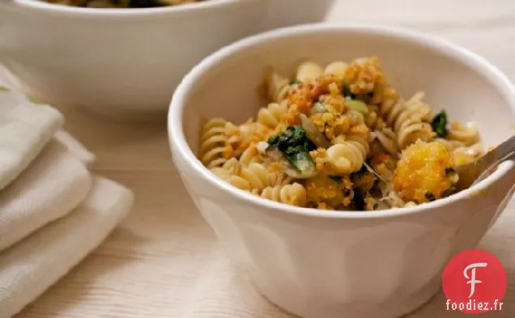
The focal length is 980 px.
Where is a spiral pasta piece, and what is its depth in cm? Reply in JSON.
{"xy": [407, 119], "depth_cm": 39.5}
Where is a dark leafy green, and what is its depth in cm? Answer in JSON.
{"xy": [295, 148], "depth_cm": 36.9}
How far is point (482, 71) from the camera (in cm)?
40.0
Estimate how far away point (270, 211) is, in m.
0.334
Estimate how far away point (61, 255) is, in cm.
38.5
